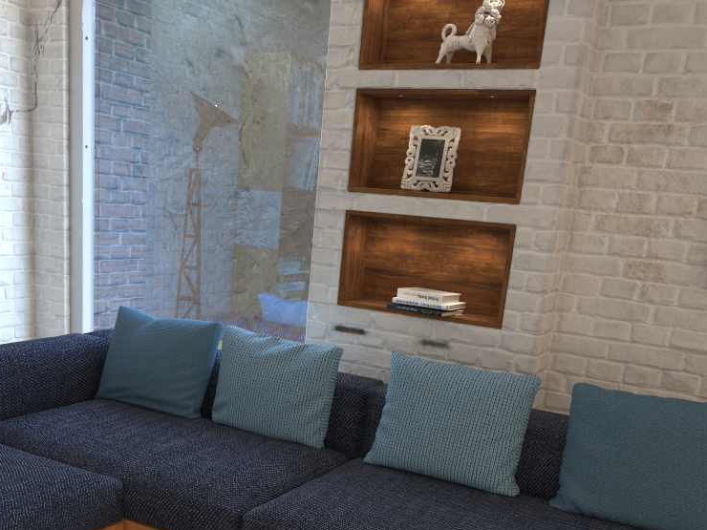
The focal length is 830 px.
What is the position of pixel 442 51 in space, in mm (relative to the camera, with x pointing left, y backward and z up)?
(-314, -3255, 746)

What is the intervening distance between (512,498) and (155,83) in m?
2.63

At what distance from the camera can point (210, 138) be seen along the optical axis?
4.01m

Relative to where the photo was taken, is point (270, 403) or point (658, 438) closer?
point (658, 438)

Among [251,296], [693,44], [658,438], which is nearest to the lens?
[658,438]

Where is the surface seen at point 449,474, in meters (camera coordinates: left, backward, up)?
(-0.32, -2.68, -0.68)

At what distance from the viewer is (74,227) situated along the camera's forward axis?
14.3 ft

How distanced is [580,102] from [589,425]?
1.12 metres

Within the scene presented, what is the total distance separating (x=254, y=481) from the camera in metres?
2.59

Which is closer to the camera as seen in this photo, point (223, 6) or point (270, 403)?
point (270, 403)

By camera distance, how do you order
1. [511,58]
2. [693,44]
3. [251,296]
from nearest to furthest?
1. [693,44]
2. [511,58]
3. [251,296]

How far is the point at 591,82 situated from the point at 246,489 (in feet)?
6.02

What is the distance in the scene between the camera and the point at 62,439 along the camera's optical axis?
9.28 feet

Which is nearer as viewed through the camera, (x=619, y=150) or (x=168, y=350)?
(x=619, y=150)

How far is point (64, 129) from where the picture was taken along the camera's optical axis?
4.31m

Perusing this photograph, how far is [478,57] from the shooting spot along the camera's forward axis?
10.4 ft

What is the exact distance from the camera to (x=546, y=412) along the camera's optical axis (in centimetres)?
287

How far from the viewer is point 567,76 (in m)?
3.00

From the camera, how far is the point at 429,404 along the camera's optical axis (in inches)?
109

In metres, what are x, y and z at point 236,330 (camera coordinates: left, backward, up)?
(0.46, -3.27, -0.25)

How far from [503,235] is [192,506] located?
158 cm

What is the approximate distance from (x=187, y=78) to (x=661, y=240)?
7.31 ft

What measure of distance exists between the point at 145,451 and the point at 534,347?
1.43 m
